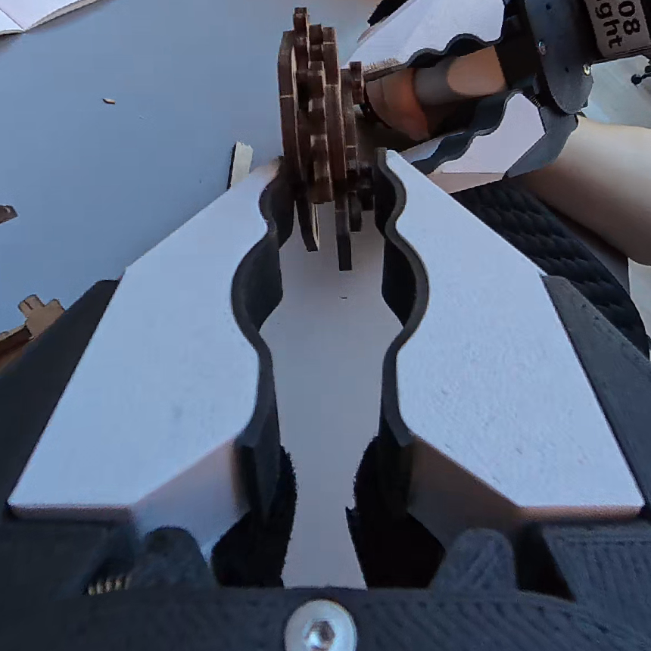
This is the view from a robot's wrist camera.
Distance to the surface at (90, 242) exceeds distance to the surface at (93, 441) by how much in cm? Round it. Tell me briefly. Answer: 13 cm behind.
How far off is the surface at (648, 367) from whoever took this picture in cm? Round it. Tell me briefly. Answer: Close to 8 cm.
Report the depth value at the surface at (175, 262). (Unit: cm) Round it. Tell me briefly. Answer: Roughly 10 cm.
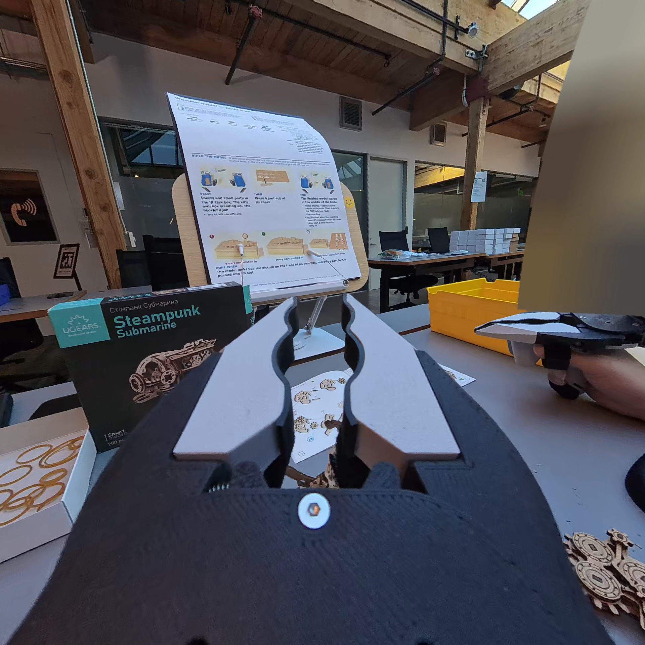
Distance to the surface at (242, 92) exceeds distance to the surface at (404, 383) by how much in cm? Round it. Tell me briefly. Answer: 347 cm behind.
How far off is the surface at (500, 43) from whoever took this picture in cm? Round it. Tell me briefly. Answer: Close to 362 cm.
Report the depth value at the surface at (68, 290). (Unit: cm) Round it. Tell me briefly. Answer: Roughly 343 cm.
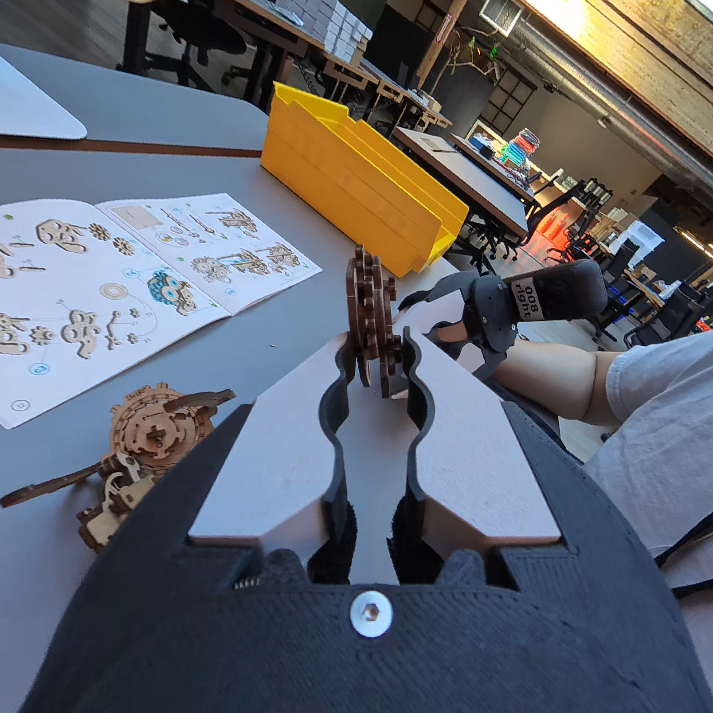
Distance to the surface at (636, 274) exceeds distance to the surface at (482, 533) by how much in cm? Round it. Tell me briefly. Answer: 414 cm behind.
How far off is the surface at (81, 190) from whoever took this picture in cm? Round it. Tell me briefly. Answer: Close to 32 cm.
Report the depth value at the surface at (110, 278). (Unit: cm) Round it. Tell me briefly. Answer: Roughly 26 cm.
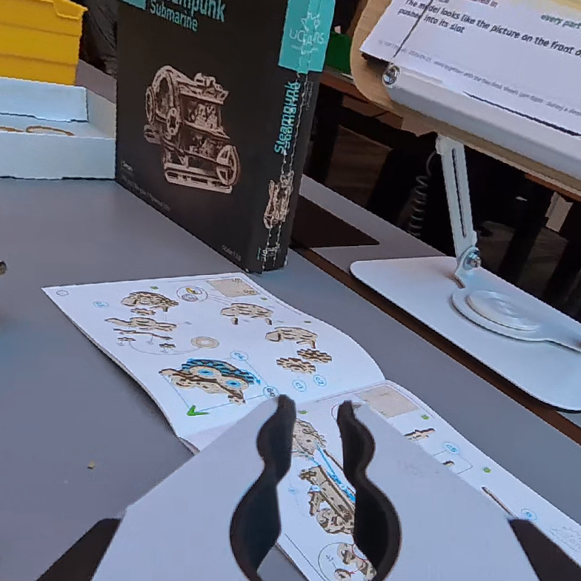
Distance to the surface at (545, 489) exceeds distance to the surface at (210, 485) by how much in cm? Round it. Tell me briefly. Answer: 19 cm behind.
How far off is the surface at (395, 90) from whoever took this picture in cm? Round it. Tell me briefly. Answer: Close to 44 cm.
Report the depth value at the surface at (485, 520). (Unit: cm) Round it. Tell me briefly. Answer: Roughly 9 cm.
